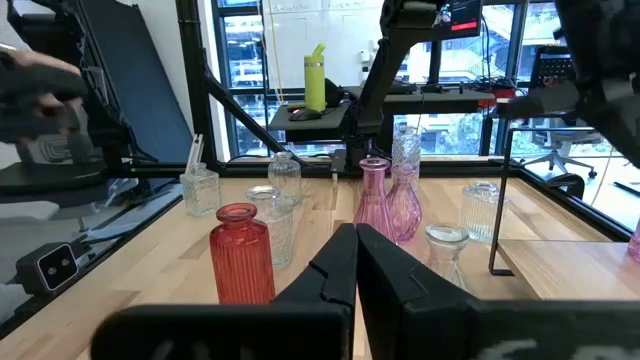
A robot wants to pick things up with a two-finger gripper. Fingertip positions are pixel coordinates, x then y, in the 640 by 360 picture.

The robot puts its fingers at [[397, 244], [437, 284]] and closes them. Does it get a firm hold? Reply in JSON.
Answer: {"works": false, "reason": "slips"}

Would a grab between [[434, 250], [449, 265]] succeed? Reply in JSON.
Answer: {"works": false, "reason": "too_narrow"}

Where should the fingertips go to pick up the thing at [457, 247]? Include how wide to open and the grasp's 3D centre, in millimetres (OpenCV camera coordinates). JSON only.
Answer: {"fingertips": [[413, 251], [477, 262]], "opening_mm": 63, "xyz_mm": [119, 78, 331]}

